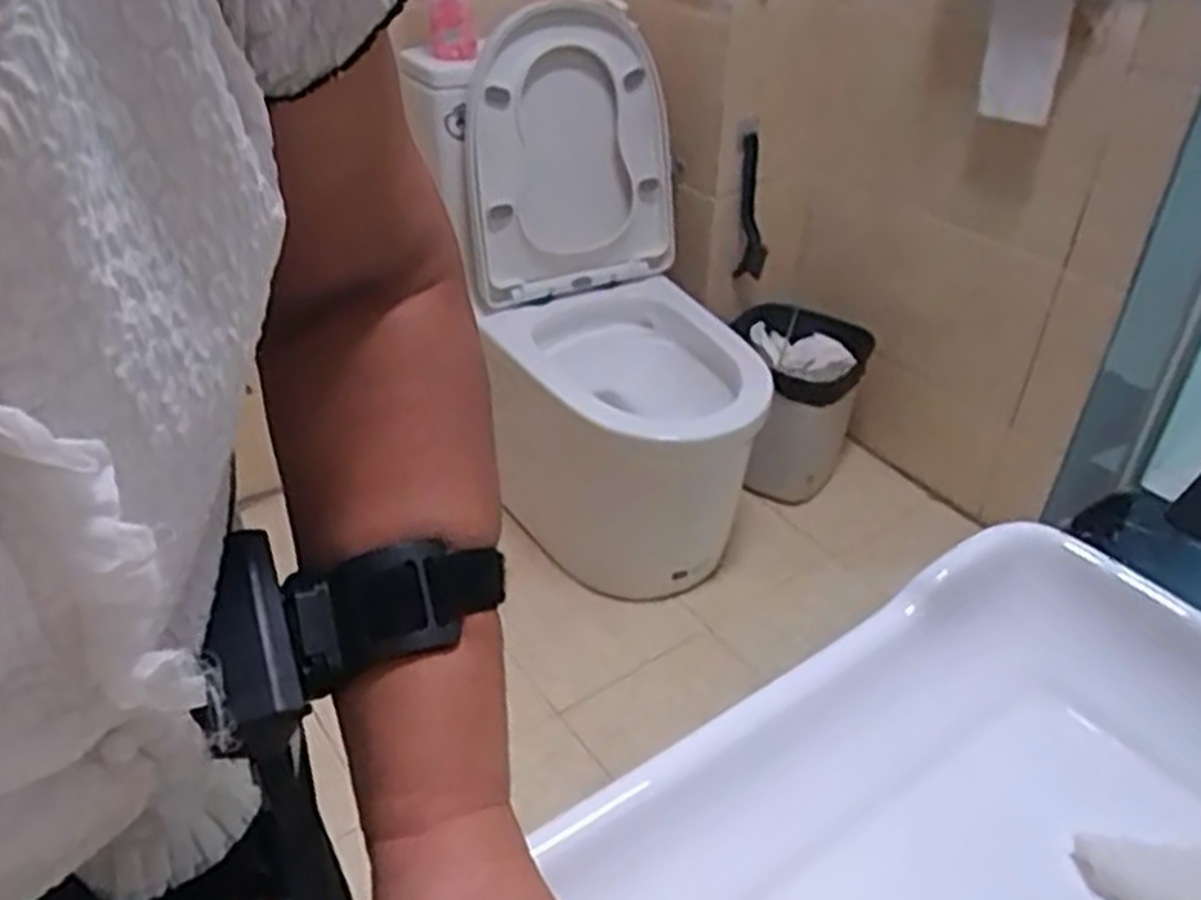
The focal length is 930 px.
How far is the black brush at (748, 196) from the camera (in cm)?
178.4
